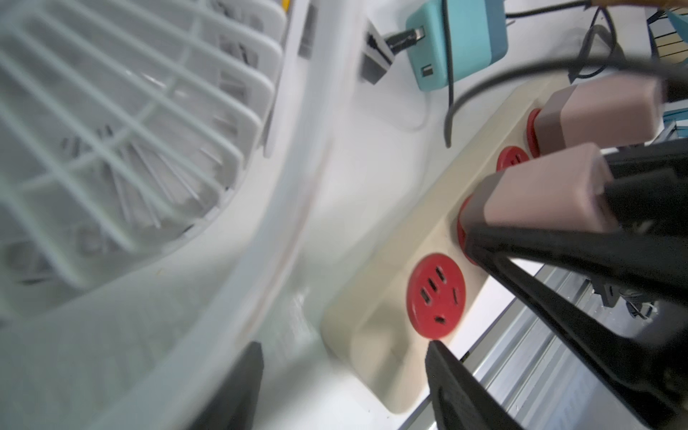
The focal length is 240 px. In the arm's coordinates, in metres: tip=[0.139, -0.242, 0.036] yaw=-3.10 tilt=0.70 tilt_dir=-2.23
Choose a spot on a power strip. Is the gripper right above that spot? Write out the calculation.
Power strip: at (369, 332)
Spot straight below the gripper: (334, 341)
Offset right in the image: about 0.012 m
Offset up in the image: about 0.003 m
Image right, in the arm's axes = (cos(yaw), sin(yaw)) = (cos(-3.10), sin(-3.10)) = (-0.999, -0.042)
Image up, in the arm's axes = (-sin(yaw), cos(yaw)) = (0.042, -0.999)
Move = offset right * image right + offset up * image up = 0.012 * (-0.999, -0.042) + 0.003 * (0.042, -0.999) = (-0.012, -0.004) m
Goal = tip + move = (0.139, -0.242) + (-0.012, -0.004) = (0.127, -0.246) m
Distance to move = sqrt((-0.012)^2 + (-0.004)^2) = 0.013 m
Lined up (within 0.02 m)? 0.013 < 0.02, so yes
